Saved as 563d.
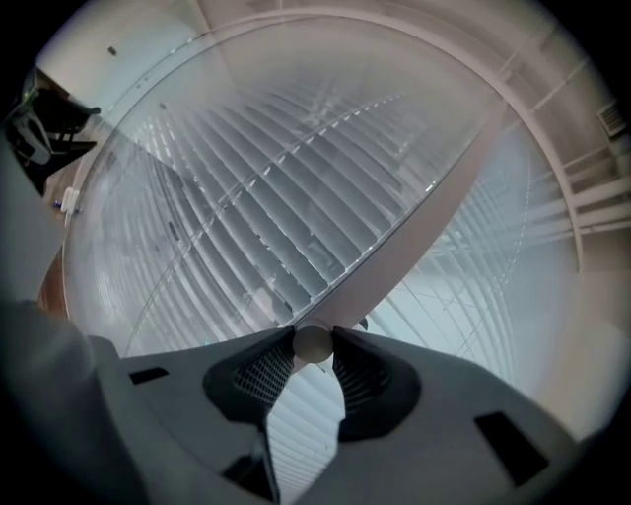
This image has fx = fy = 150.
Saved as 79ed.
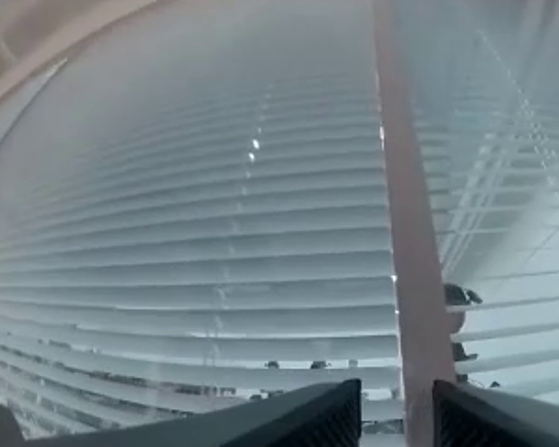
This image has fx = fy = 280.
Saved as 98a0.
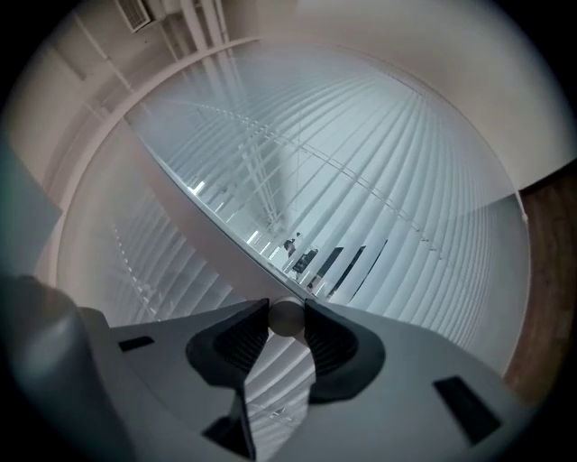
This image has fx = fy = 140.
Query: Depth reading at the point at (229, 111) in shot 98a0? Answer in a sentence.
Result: The depth of the point at (229, 111) in shot 98a0 is 194 millimeters.
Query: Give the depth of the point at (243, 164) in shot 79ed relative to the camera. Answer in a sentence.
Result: Seen from the camera, the point at (243, 164) in shot 79ed lies at a depth of 307 millimeters.
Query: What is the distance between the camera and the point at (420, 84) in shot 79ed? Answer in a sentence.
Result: The point at (420, 84) in shot 79ed appears at a camera distance of 279 millimeters.
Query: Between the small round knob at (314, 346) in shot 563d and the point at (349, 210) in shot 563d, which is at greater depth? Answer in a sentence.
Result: Between the small round knob at (314, 346) in shot 563d and the point at (349, 210) in shot 563d, the object deeper in the scene is the point at (349, 210) in shot 563d.
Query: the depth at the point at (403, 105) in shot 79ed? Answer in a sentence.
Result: The camera sees the point at (403, 105) in shot 79ed at a depth of 244 millimeters.
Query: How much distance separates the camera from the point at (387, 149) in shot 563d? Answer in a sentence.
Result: The camera sees the point at (387, 149) in shot 563d at a depth of 154 millimeters.
